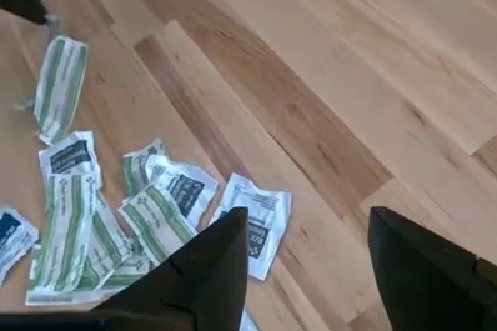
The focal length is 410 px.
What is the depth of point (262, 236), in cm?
25.6
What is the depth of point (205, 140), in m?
0.297
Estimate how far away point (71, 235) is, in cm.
28.4
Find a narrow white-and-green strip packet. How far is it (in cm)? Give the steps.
Position in the image: (156, 220)
Edges: (136, 237), (178, 207)
Size in pixels = √((178 - 136)² + (237 - 207)²) = 52 px
Actual size ≈ 3.4 cm
Depth = focal length · actual size / size in pixels = 410 · 3.4 / 52 = 26.8 cm
